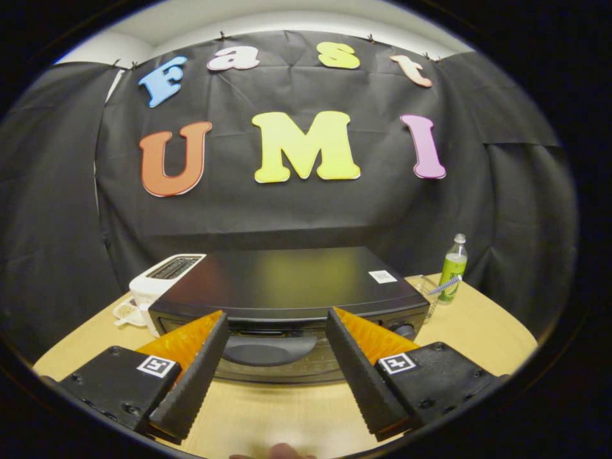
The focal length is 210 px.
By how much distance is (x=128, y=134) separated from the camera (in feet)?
1.830

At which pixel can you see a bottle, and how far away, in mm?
[453,268], 389 mm

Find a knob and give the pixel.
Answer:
(404, 329)

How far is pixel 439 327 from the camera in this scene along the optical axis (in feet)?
1.080

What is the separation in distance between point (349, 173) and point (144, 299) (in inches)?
26.92

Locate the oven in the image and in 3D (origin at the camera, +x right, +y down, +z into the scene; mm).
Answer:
(287, 296), at (-18, 84, 216)

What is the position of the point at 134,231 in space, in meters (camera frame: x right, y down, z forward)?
(-0.638, 0.002, 0.594)

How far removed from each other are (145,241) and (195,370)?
2.501 ft

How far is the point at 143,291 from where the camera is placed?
25.4 cm

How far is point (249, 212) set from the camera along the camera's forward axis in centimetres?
63.8

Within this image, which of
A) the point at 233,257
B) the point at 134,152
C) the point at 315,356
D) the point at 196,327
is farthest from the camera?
the point at 134,152

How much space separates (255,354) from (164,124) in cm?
92.3

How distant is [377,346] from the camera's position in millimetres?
91

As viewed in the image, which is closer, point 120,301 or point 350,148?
point 120,301

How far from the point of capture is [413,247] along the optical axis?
2.320 feet

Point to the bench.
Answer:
(475,331)

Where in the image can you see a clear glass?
(424, 287)

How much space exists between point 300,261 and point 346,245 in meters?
0.375

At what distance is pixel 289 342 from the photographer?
161mm

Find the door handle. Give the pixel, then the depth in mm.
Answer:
(269,349), 150 mm

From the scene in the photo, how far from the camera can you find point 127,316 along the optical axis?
12.45 inches

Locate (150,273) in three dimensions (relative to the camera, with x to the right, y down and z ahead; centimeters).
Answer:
(-30.0, 9.7, 31.6)

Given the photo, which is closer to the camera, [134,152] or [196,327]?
[196,327]
